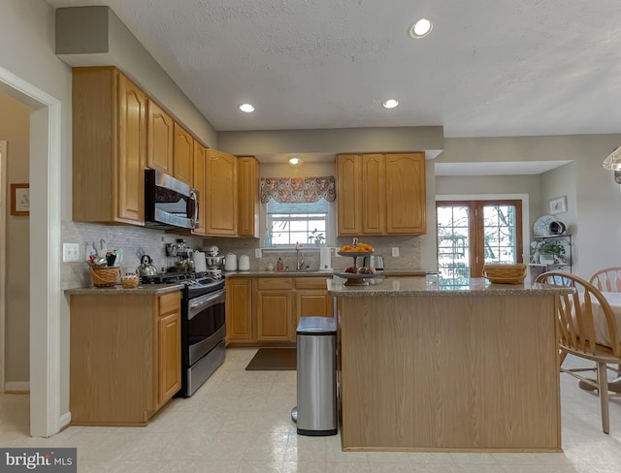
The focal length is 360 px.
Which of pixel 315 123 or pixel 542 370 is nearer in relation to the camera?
pixel 542 370

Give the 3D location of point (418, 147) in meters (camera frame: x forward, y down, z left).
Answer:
(4.21, -1.05, -1.28)

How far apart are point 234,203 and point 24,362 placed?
2443mm

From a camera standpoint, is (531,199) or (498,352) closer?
(498,352)

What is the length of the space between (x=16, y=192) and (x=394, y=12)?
9.99 ft

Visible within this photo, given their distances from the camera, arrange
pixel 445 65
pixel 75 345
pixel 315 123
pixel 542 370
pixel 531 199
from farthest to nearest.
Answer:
pixel 531 199 → pixel 315 123 → pixel 445 65 → pixel 75 345 → pixel 542 370

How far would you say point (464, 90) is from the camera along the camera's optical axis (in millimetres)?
3305

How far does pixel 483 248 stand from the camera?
561cm

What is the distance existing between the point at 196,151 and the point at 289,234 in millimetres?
1687

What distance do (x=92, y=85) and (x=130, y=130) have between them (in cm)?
34

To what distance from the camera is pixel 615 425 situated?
222 centimetres

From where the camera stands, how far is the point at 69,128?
232cm

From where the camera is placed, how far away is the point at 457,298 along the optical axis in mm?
1937

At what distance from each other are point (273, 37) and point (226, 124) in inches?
71.3

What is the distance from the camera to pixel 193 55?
271cm

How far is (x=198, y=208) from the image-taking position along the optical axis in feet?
11.9

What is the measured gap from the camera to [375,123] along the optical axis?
4.14 meters

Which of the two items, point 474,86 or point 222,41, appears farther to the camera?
point 474,86

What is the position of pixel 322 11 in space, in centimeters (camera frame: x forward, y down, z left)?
(223, -141, -8)

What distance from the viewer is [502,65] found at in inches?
113

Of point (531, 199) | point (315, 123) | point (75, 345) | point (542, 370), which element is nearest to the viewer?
point (542, 370)

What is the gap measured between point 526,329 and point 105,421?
102 inches

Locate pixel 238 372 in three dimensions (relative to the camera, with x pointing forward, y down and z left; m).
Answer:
(3.30, 1.26, 0.67)
